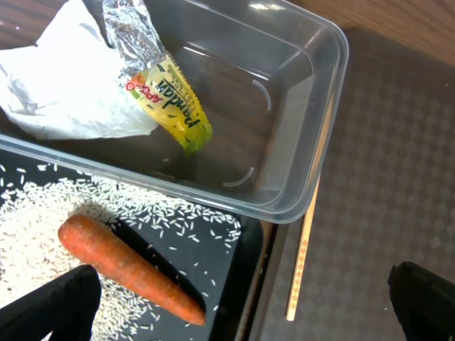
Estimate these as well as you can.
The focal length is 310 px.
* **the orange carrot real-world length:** 0.130 m
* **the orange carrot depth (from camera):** 0.222 m
